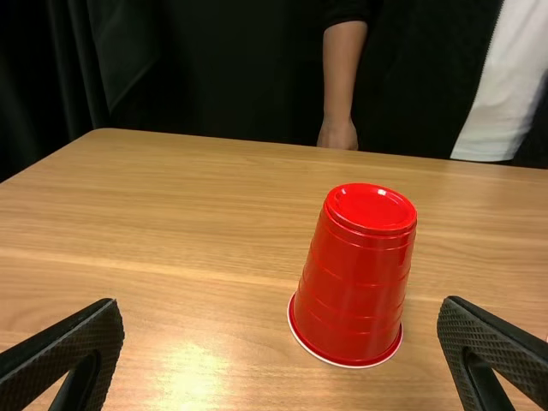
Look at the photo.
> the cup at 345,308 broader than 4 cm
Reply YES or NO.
YES
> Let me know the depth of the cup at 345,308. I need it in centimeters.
23.0 cm
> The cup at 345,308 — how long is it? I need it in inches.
5.3 in
